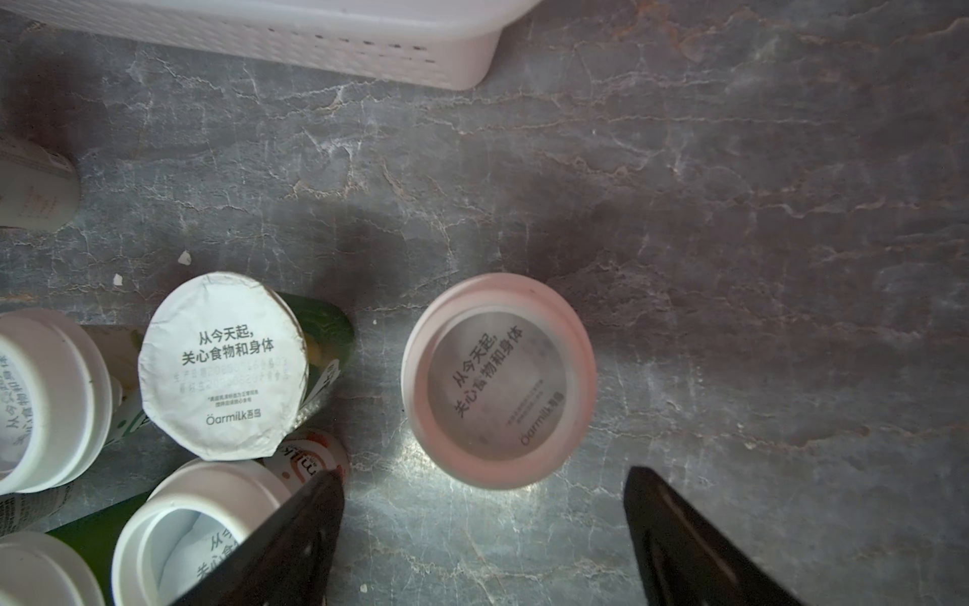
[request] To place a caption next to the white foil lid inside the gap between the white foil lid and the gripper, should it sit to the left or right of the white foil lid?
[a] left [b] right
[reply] b
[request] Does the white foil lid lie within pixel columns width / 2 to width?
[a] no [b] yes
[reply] a
